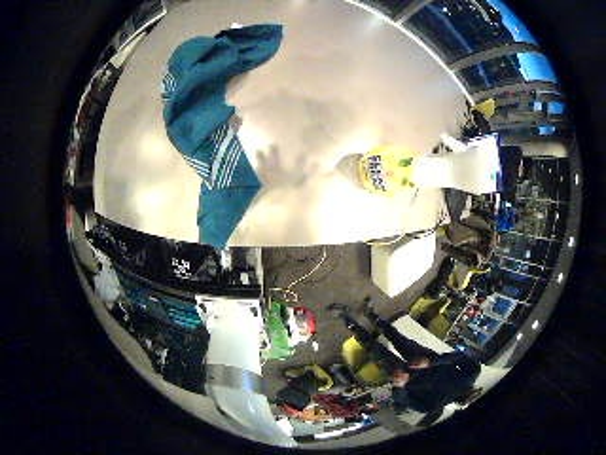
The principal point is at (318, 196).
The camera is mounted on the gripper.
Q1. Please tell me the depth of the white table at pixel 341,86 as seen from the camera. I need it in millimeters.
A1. 310 millimeters

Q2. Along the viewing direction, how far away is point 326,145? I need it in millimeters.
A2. 304 millimeters

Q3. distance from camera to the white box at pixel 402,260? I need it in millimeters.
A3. 920 millimeters

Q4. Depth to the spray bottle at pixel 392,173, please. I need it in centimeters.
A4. 23.1 centimeters

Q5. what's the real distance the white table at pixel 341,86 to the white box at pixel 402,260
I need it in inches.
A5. 45.3 inches

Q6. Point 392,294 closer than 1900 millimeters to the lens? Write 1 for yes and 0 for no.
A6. 1

